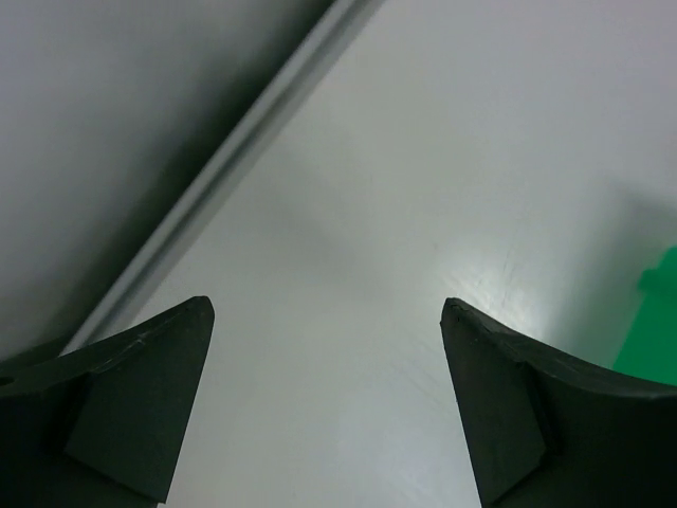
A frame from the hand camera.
1. Checking: how far is pixel (593, 274) from my camera right now?
A. 26.8 cm
B. 208.5 cm
C. 53.1 cm
D. 105.2 cm
A
2. From the camera's point of view, how much farther is the grey rail at (221, 159) than the green bin at (654, 323)?
A. 4.9 cm
B. 9.3 cm
A
3. Judging from the image, how far is the green bin at (654, 323) from the grey rail at (221, 159)?
A. 66.4 cm
B. 30.2 cm
C. 13.7 cm
B
4. How far away does pixel (559, 248) sit from the point where this was shot?
A. 40.0 cm
B. 18.0 cm
C. 26.8 cm
C
5. Which is the more distant of pixel (112, 478) and pixel (437, 72)?
A. pixel (437, 72)
B. pixel (112, 478)
A
